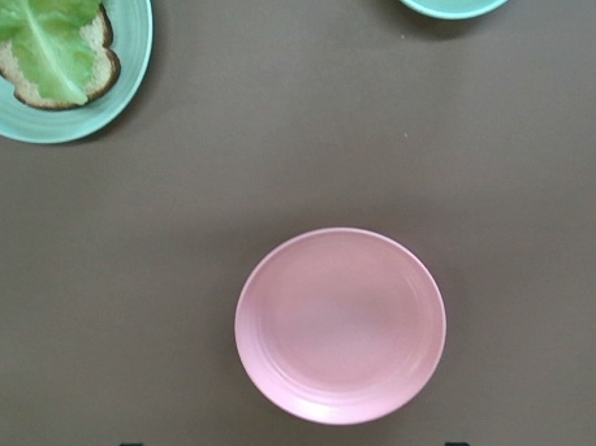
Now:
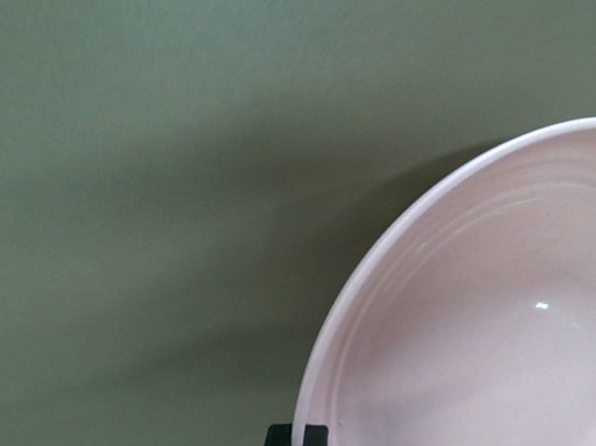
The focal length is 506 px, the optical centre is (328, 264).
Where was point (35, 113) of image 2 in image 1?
[198, 184]
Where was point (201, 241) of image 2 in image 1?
[250, 245]
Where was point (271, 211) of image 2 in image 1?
[280, 238]
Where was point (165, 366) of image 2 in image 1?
[222, 296]
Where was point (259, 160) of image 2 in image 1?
[280, 217]
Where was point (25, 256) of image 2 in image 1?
[178, 238]
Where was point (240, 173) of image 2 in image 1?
[271, 221]
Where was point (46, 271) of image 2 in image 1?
[184, 245]
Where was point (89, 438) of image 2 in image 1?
[180, 324]
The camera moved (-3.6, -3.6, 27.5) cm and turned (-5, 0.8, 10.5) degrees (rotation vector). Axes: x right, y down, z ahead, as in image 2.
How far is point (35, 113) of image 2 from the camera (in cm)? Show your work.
Match in image 1: (198, 184)
Lens distortion: small
Corrected for the turn = (198, 184) rotated by (5, -0.8, -10.5) degrees = (172, 164)
Shift in x = 172 - 35 = 137 px
Pixels from centre = 172 - 328 = -156 px
Depth = (focal length * move right - pixels from centre * move ahead) / shift = (506 * (-3.6) - (-156) * 27.5) / 137 = (-1821.6 - (-4290)) / 137 = 2468.4 / 137 = 18.0 cm
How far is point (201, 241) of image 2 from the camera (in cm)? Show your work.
Match in image 1: (250, 245)
Lens distortion: small
Corrected for the turn = (250, 245) rotated by (5, -0.8, -10.5) degrees = (236, 216)
Shift in x = 236 - 201 = 35 px
Pixels from centre = 236 - 328 = -92 px
Depth = (focal length * move right - pixels from centre * move ahead) / shift = (506 * (-3.6) - (-92) * 27.5) / 35 = (-1821.6 - (-2530)) / 35 = 708.4 / 35 = 20.2 cm
